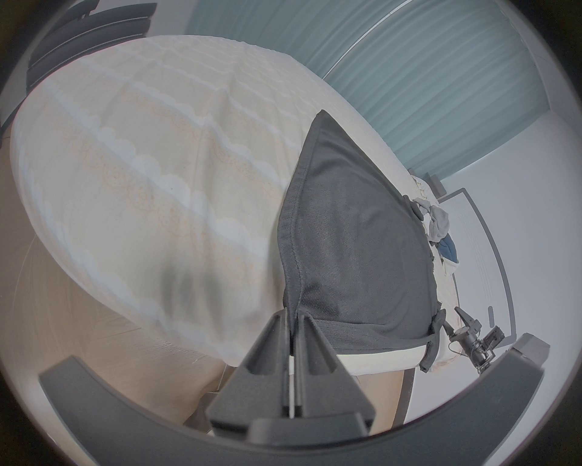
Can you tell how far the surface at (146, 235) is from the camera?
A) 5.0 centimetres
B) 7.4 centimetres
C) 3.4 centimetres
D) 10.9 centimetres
B
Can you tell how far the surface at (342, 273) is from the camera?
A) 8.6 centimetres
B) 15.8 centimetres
B
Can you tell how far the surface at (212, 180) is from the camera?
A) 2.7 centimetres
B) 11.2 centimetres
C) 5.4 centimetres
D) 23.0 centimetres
B
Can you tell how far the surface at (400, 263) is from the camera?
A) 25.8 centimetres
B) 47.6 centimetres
A
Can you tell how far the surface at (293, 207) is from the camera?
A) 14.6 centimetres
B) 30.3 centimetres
A
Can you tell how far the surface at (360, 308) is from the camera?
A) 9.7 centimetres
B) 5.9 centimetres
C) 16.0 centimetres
C
